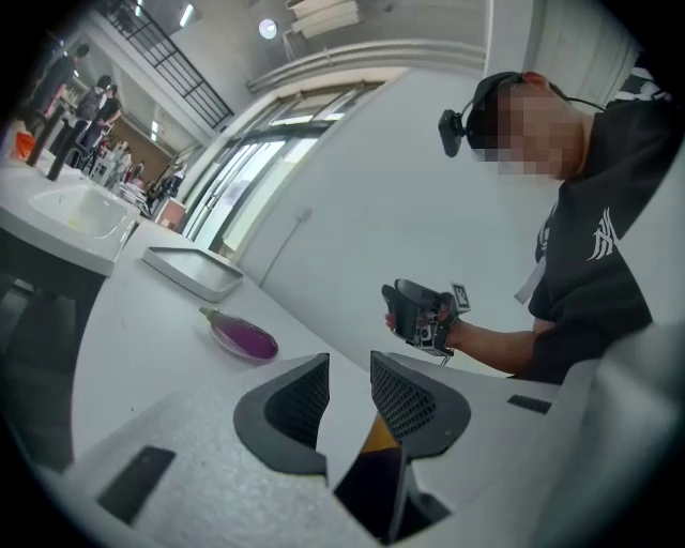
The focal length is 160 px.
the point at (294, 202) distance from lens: 1019 millimeters
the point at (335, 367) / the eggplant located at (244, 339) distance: 271 millimeters
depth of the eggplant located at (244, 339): 250 millimeters
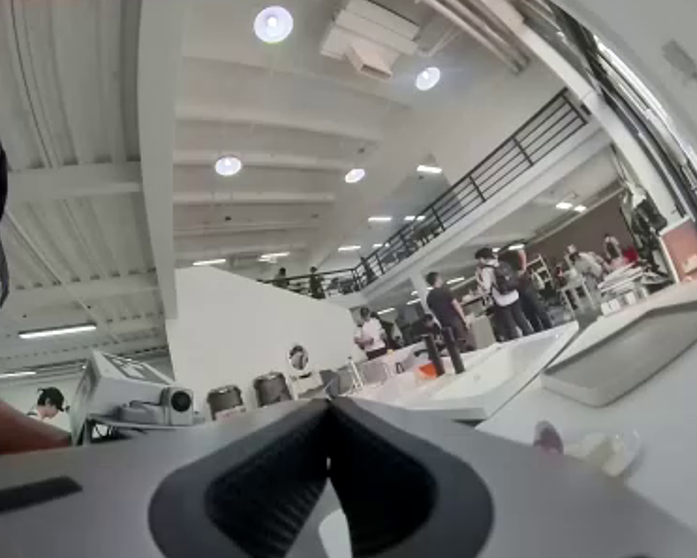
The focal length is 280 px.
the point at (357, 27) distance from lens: 3164 millimeters
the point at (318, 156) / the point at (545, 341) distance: 5634 millimeters
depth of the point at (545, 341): 924 millimeters
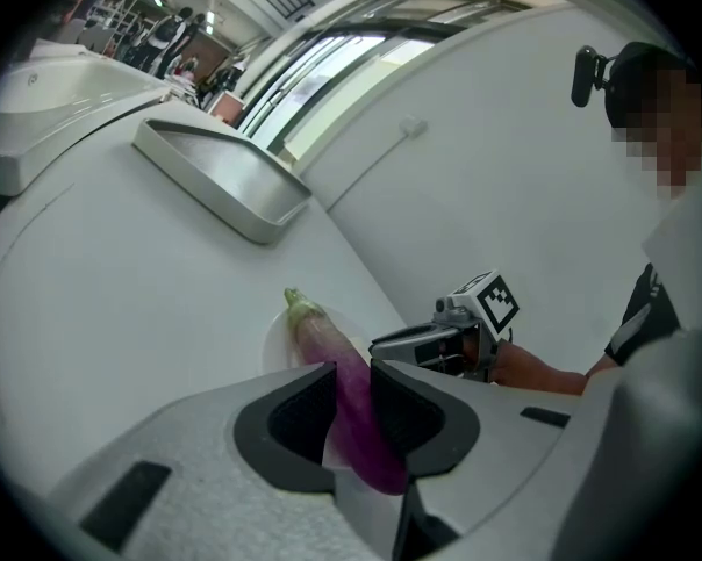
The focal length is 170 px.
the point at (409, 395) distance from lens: 70 millimeters
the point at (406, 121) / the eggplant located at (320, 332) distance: 870 millimeters
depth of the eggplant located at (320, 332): 127 millimeters
